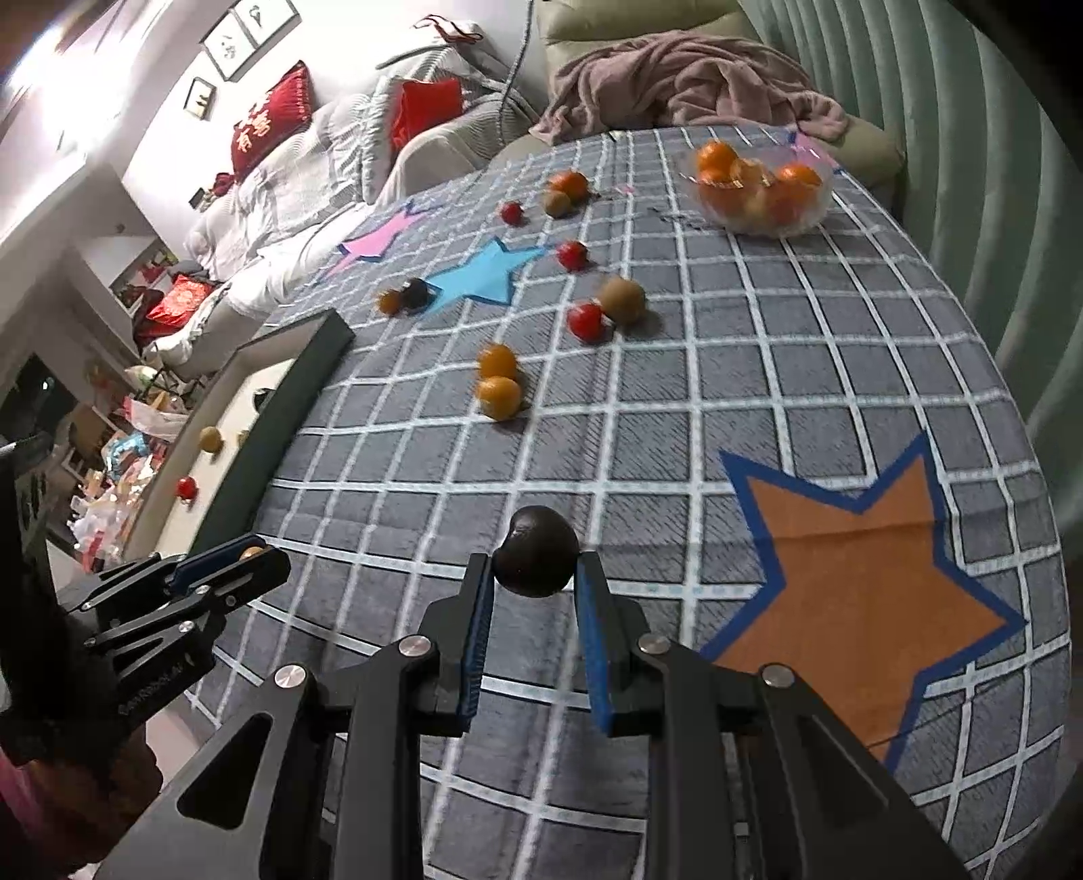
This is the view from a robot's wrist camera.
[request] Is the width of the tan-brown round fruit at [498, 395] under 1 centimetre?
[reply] no
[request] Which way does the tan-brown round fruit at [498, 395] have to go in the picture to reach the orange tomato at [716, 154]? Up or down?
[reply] up
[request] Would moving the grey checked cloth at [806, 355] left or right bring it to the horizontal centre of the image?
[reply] left
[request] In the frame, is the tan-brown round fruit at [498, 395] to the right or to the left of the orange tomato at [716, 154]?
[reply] left
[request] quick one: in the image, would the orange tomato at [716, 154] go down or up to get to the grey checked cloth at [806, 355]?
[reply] down
